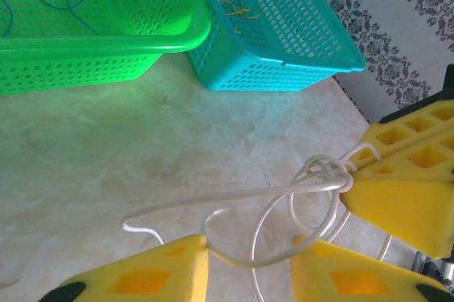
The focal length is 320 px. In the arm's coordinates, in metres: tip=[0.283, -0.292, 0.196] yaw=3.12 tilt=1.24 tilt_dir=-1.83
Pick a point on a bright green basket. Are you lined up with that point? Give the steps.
Bright green basket: at (75, 64)
Spot straight below the gripper: below the image
Gap right in the image ≈ -0.080 m
Gap up in the image ≈ 0.161 m
Image right, in the arm's axes = (cos(yaw), sin(yaw)) = (cos(3.12), sin(3.12)) = (-1.000, 0.022)
Image up, in the arm's axes = (-sin(yaw), cos(yaw)) = (-0.022, -1.000)
Move = gap right * image right + gap up * image up = -0.080 * (-1.000, 0.022) + 0.161 * (-0.022, -1.000) = (0.076, -0.163) m
Goal = tip + move = (0.283, -0.292) + (0.076, -0.163) = (0.359, -0.455) m
Distance to move = sqrt(0.076^2 + (-0.163)^2) = 0.180 m
Lined up (within 0.02 m)? 0.180 >= 0.02, so no
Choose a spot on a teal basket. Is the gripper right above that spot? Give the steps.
Teal basket: at (261, 73)
Spot straight below the gripper: below the image
Gap right in the image ≈ 0.094 m
Gap up in the image ≈ 0.268 m
Image right, in the arm's axes = (cos(yaw), sin(yaw)) = (cos(3.12), sin(3.12)) = (-1.000, 0.022)
Image up, in the arm's axes = (-sin(yaw), cos(yaw)) = (-0.022, -1.000)
Move = gap right * image right + gap up * image up = 0.094 * (-1.000, 0.022) + 0.268 * (-0.022, -1.000) = (-0.100, -0.266) m
Goal = tip + move = (0.283, -0.292) + (-0.100, -0.266) = (0.183, -0.558) m
Distance to move = sqrt((-0.100)^2 + (-0.266)^2) = 0.284 m
Lined up (within 0.02 m)? 0.284 >= 0.02, so no
